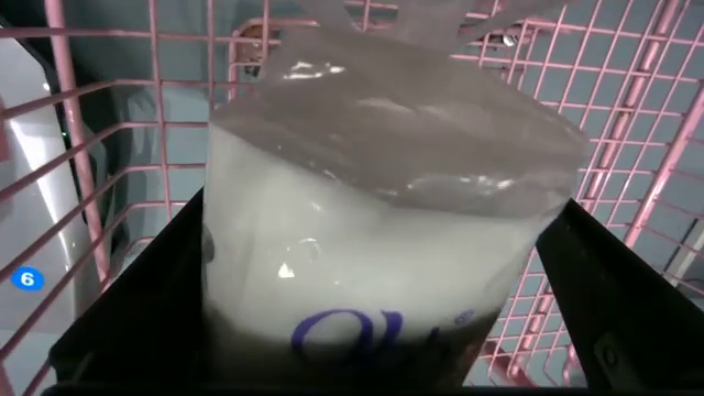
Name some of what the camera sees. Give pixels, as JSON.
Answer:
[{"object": "white tissue pack", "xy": [384, 165]}, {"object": "pink wire cart", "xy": [66, 76]}]

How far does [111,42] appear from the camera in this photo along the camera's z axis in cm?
65.3

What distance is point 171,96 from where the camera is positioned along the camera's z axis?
2.360 feet

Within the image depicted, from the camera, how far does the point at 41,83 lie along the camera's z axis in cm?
50.2

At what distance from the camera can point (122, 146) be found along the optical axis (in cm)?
74.6

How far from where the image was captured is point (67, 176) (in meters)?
0.557

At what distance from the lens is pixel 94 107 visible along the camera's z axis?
2.194 ft
